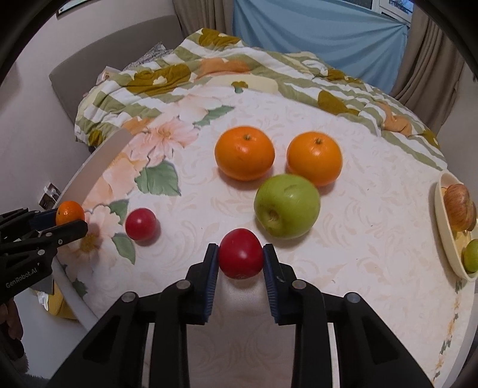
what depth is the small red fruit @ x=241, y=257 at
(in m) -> around 0.107 m
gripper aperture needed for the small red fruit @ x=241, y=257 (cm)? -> around 2.7 cm
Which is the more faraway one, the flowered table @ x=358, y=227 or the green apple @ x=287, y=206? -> the flowered table
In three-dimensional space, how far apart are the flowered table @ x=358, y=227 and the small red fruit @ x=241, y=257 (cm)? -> around 13.3 cm
